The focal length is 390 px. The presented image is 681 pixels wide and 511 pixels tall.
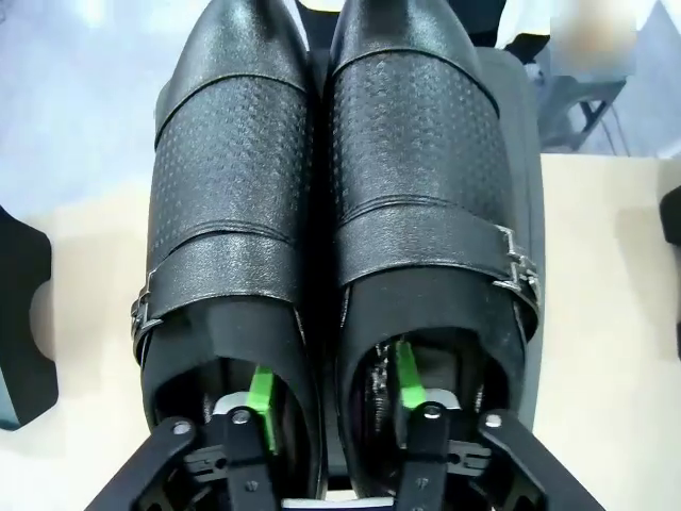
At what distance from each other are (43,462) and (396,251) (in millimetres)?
417

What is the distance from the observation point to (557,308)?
0.907 feet

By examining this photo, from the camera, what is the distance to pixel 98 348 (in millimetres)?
287

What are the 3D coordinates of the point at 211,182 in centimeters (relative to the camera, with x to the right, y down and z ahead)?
(-4.3, -2.7, 12.4)

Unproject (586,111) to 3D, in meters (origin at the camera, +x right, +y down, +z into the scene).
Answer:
(0.821, -0.499, 1.030)

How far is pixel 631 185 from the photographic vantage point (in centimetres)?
29.2

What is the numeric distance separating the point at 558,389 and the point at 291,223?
10.54 inches

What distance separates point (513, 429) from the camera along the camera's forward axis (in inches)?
3.34

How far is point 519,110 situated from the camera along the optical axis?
18.5cm

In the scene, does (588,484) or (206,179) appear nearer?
(206,179)

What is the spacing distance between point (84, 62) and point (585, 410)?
1.773 metres

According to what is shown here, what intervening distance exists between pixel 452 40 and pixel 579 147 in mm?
1269

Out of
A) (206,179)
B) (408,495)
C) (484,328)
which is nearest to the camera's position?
(408,495)

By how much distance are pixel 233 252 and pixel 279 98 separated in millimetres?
68

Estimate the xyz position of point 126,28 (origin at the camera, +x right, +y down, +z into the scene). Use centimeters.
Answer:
(-85.6, -93.4, 117.5)

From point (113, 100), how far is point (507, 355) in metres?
1.441

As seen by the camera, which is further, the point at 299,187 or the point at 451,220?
the point at 299,187

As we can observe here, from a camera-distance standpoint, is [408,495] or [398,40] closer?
[408,495]

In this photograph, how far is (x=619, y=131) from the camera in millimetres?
1124

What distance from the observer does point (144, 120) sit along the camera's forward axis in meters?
1.091

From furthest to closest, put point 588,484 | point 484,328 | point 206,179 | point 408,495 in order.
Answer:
1. point 588,484
2. point 206,179
3. point 484,328
4. point 408,495

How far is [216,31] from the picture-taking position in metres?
0.143

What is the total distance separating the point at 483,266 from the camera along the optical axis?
0.098 metres
